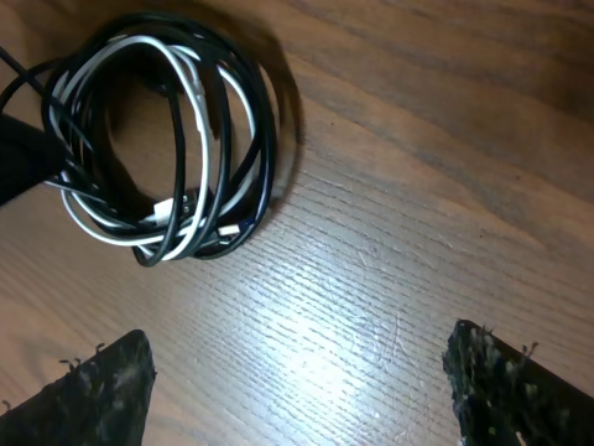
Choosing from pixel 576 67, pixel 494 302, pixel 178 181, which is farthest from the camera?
pixel 178 181

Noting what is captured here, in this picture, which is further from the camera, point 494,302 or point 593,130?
point 494,302

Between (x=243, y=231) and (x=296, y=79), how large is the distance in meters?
0.074

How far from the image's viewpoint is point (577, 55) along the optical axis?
0.474ft

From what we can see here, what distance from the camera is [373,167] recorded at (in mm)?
178

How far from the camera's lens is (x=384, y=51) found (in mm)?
168

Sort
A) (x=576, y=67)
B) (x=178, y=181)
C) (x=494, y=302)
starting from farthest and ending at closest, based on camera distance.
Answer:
(x=178, y=181) > (x=494, y=302) > (x=576, y=67)

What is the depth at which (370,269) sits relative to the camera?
0.612ft

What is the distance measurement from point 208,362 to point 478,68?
0.201 m

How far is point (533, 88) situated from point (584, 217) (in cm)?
5.2

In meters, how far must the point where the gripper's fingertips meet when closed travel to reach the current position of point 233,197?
0.108

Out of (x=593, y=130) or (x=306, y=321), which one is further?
(x=306, y=321)

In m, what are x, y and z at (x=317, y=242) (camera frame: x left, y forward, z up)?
(-0.010, 0.194, -0.009)

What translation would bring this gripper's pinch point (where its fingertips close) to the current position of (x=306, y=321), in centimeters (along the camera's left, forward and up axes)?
(-0.7, 10.9, -1.5)

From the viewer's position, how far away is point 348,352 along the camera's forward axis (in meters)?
0.198

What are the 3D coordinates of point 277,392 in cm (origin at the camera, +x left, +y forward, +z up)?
(1.1, 21.8, -9.2)

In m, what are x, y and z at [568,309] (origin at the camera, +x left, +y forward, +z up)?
(-0.107, 0.159, -0.034)

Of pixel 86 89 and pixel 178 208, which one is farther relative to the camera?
pixel 86 89

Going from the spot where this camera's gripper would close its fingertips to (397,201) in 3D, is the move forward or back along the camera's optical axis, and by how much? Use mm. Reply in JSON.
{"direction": "forward", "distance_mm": 82}

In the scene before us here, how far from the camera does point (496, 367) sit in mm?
74

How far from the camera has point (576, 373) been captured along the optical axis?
0.162 meters

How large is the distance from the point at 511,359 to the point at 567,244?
0.106 meters

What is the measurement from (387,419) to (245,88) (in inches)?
6.70

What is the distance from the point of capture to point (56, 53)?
23.5 cm

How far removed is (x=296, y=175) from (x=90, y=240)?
0.147m

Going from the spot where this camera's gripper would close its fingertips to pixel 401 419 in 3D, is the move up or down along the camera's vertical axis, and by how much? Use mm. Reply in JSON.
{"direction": "down", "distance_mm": 60}

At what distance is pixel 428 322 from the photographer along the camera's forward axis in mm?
181
